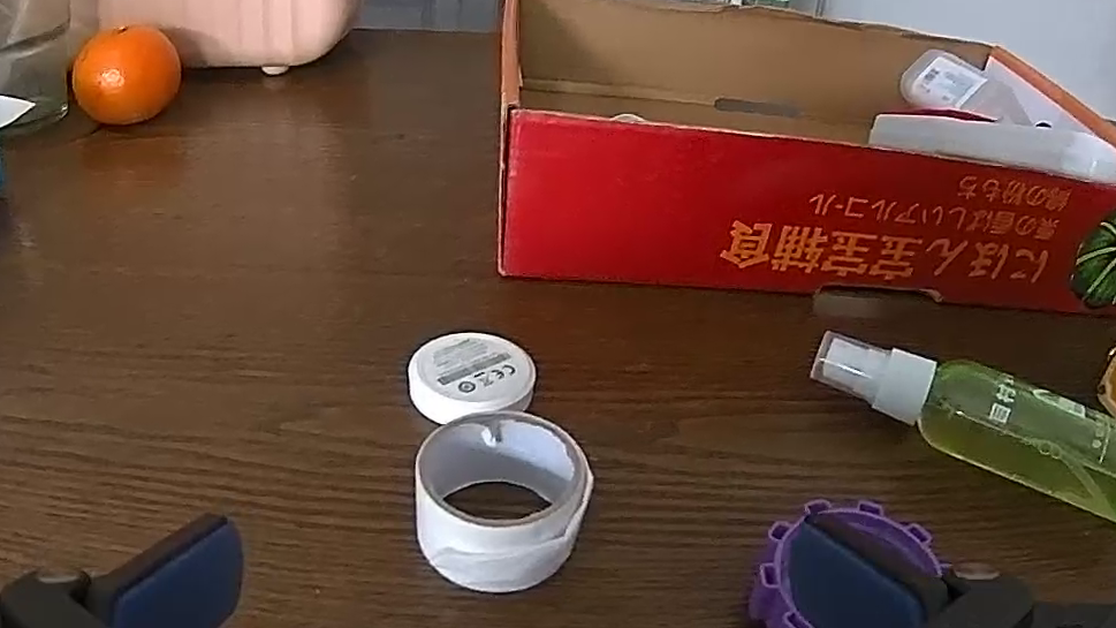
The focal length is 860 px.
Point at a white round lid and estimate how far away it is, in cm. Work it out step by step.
Location: (455, 377)
Opposite edges: (409, 385), (533, 364)
Span in the image = √((533 - 409)² + (385 - 364)²) = 126 px
Actual span ≈ 4.1 cm
Distance from the camera = focal length · actual span / span in the image = 860 · 4.1 / 126 = 28.0 cm
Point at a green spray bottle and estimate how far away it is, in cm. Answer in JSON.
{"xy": [973, 414], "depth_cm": 24.9}
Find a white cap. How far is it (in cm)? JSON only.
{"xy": [890, 377], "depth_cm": 26.7}
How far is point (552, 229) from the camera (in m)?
0.325
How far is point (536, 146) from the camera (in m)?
0.304
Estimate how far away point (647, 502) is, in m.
0.246
